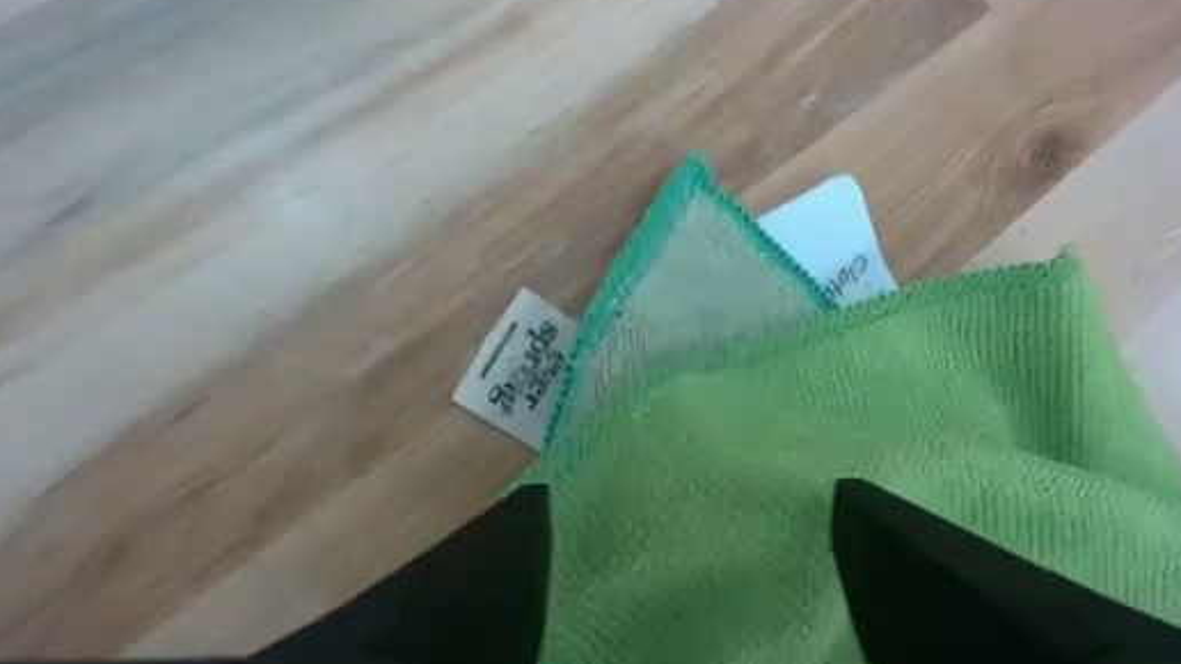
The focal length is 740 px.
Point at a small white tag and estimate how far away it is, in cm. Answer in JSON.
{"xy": [509, 388], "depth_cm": 13.4}
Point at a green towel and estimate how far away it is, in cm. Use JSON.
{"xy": [946, 390], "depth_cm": 15.2}
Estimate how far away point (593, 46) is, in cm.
13.8
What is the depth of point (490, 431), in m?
0.134
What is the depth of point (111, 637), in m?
0.115
